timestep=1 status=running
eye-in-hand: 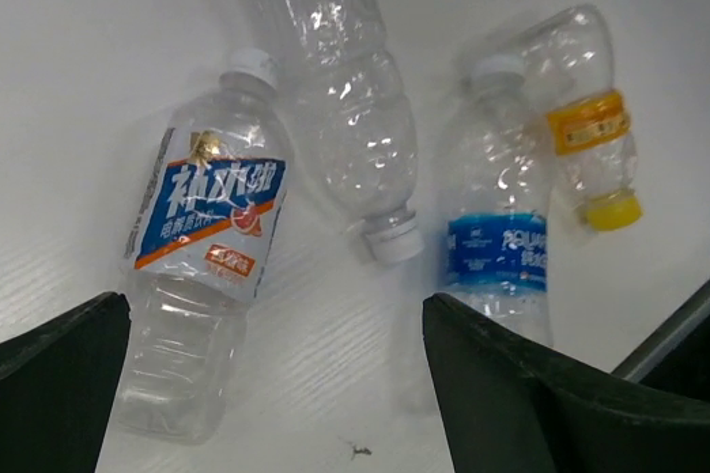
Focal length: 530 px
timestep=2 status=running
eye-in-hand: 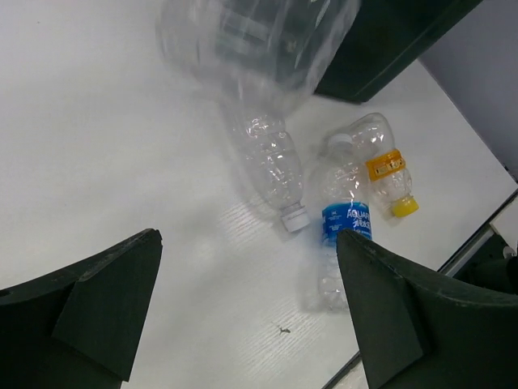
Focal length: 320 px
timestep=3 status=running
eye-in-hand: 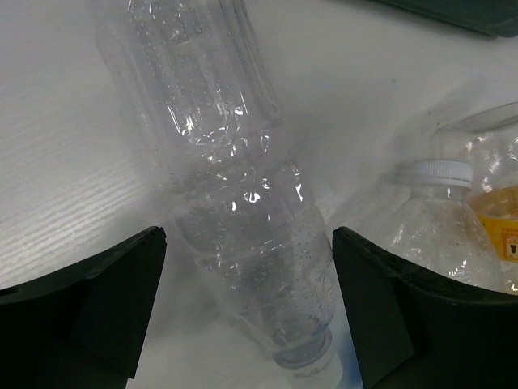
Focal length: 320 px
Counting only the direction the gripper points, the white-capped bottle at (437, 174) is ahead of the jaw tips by 32 mm.
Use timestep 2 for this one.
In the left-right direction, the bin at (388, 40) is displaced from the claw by 164 mm to the right.
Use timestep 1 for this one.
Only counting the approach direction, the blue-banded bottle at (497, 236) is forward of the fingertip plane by 107 mm.
